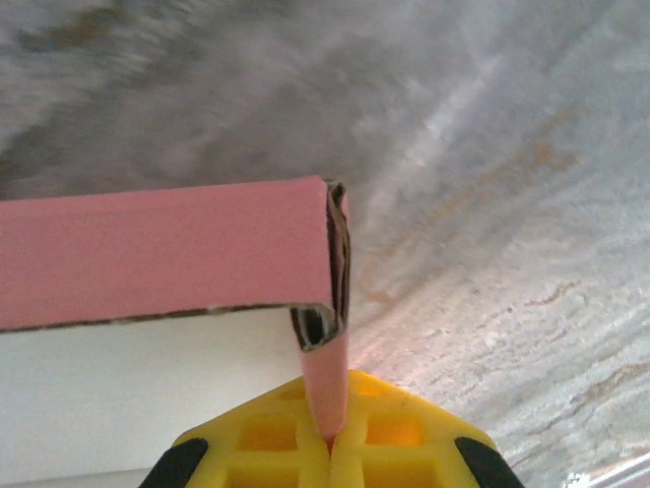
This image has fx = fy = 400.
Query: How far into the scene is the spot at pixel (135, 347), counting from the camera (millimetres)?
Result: ~107 millimetres
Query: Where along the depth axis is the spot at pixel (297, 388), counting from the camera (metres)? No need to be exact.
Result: ~0.08 metres
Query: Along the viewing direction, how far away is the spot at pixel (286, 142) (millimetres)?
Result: ~78 millimetres
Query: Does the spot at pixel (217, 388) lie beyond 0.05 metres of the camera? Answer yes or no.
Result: yes
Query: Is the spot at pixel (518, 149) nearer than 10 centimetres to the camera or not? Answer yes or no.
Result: yes
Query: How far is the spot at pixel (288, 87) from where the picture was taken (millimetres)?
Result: ~71 millimetres
